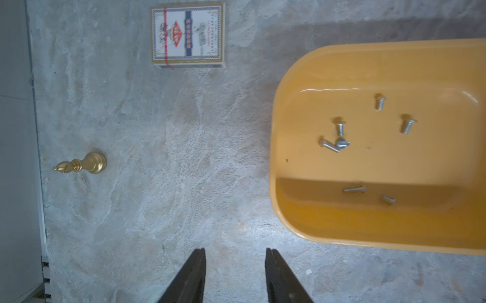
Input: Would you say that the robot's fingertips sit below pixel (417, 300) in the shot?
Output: no
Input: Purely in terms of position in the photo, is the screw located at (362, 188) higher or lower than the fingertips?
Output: higher
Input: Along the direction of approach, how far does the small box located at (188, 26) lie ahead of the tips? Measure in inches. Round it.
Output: 7
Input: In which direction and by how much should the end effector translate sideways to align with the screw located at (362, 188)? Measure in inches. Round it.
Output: right 6
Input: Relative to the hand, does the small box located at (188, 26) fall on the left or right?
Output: left
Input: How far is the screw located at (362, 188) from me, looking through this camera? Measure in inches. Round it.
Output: 8
